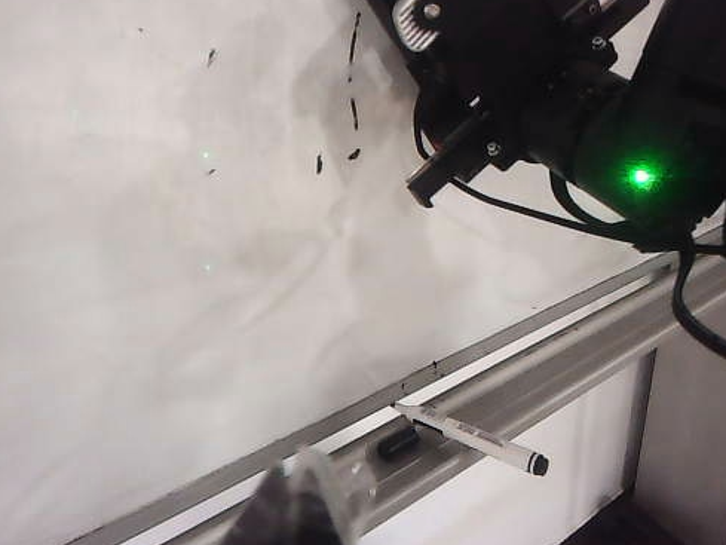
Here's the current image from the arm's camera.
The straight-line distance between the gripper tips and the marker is 42.8 cm.
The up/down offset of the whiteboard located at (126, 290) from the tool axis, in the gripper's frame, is 14.0 cm down.
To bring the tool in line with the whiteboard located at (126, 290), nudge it left.
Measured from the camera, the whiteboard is 37.9 cm away.
